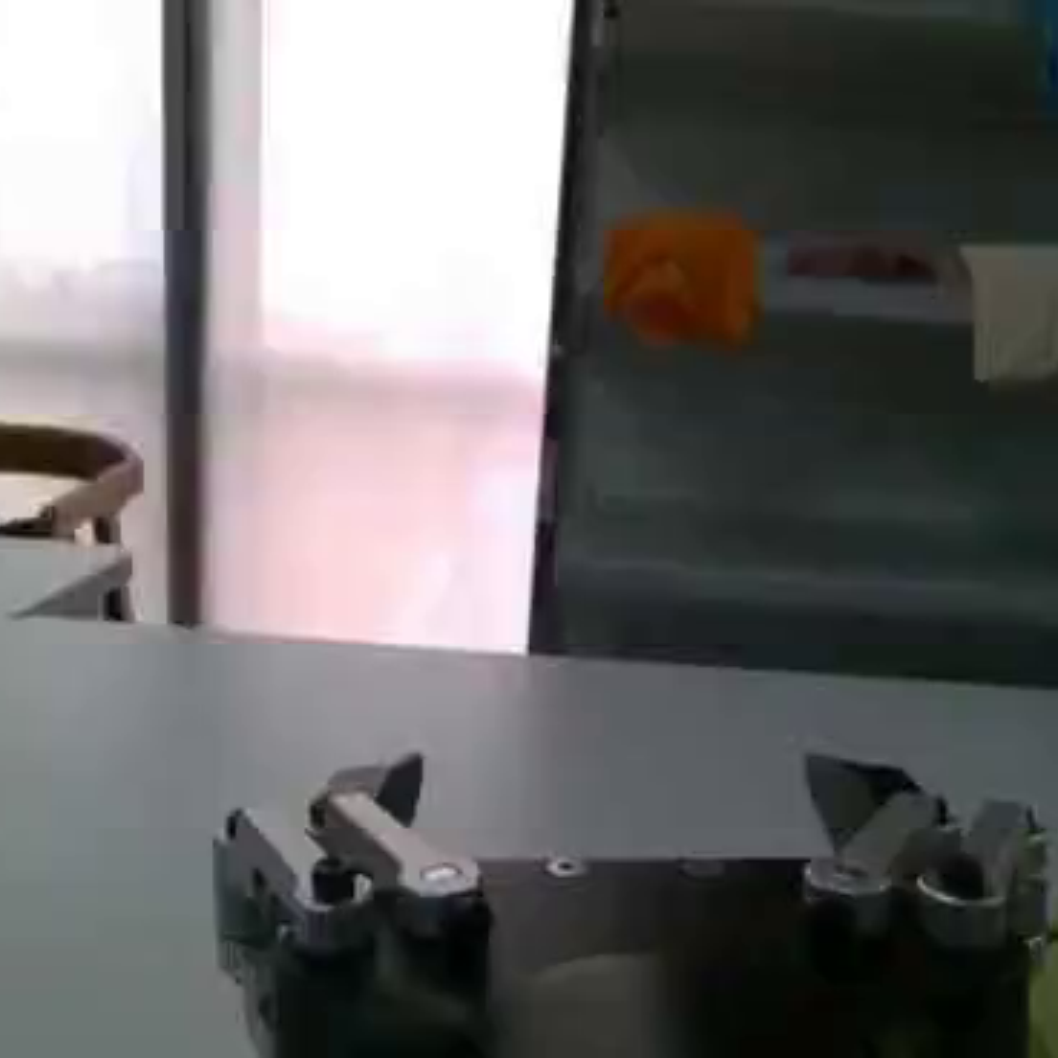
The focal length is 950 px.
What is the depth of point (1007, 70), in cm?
126.1
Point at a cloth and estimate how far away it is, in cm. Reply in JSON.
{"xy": [1053, 291], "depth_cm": 113.1}
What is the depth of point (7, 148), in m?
1.72
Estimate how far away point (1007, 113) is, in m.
1.44
